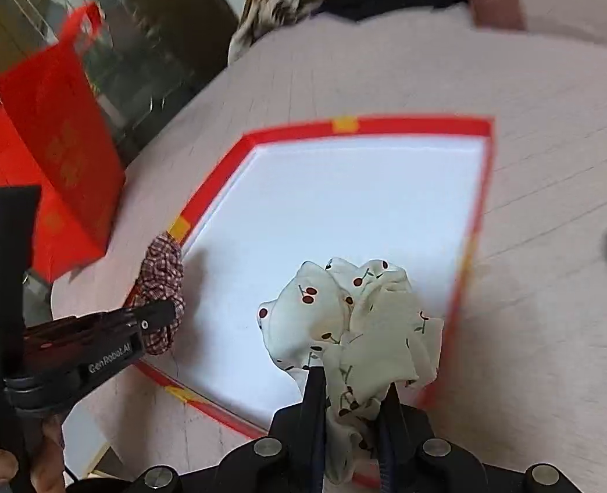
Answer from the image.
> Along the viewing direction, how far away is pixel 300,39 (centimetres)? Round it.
Around 63 centimetres.
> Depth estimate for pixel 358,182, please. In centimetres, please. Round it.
Approximately 28 centimetres.
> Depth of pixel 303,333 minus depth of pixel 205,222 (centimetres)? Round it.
I'd say -22 centimetres.
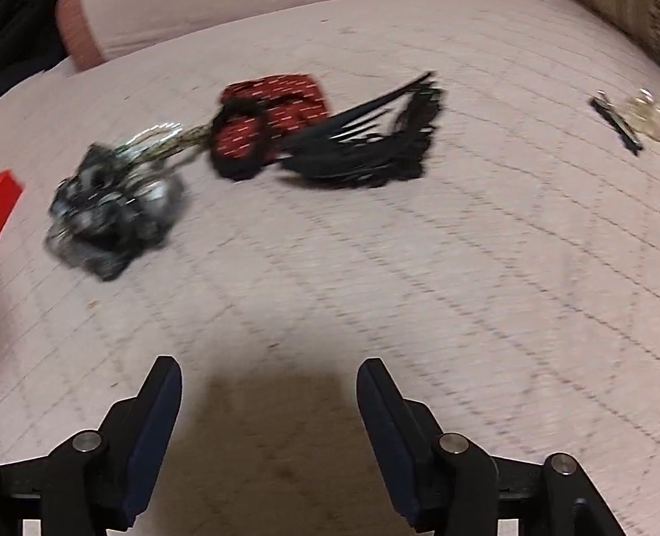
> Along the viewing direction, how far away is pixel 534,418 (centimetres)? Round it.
Around 13 centimetres.
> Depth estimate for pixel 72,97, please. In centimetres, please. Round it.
Approximately 43 centimetres.
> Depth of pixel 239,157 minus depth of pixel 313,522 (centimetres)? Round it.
I'd say 12 centimetres.
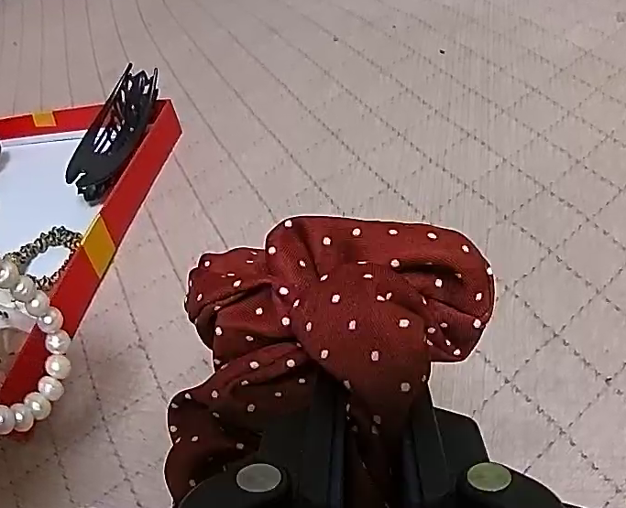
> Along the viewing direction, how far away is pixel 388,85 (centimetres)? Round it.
Around 40 centimetres.
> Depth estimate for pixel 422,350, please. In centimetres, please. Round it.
Approximately 10 centimetres.
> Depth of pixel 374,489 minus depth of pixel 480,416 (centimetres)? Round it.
I'd say -13 centimetres.
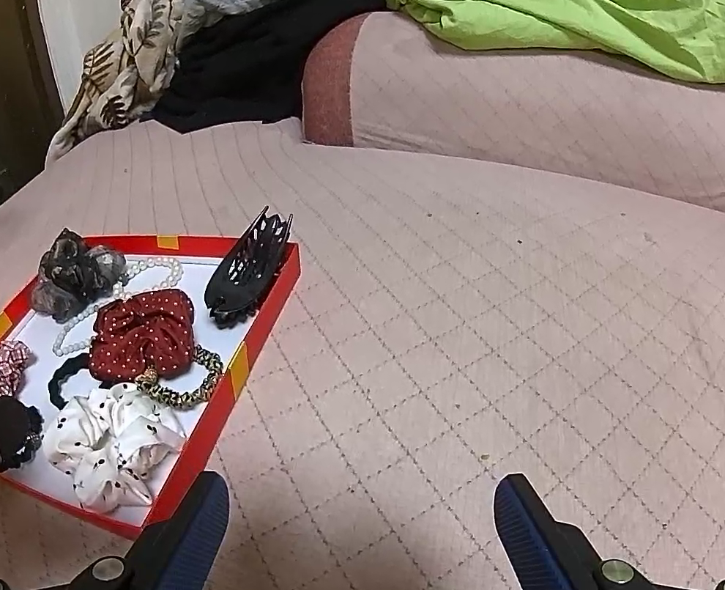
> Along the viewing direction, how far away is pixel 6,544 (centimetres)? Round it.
Around 18 centimetres.
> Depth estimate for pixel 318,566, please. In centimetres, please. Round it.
Approximately 19 centimetres.
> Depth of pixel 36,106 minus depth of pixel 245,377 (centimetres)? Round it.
I'd say 66 centimetres.
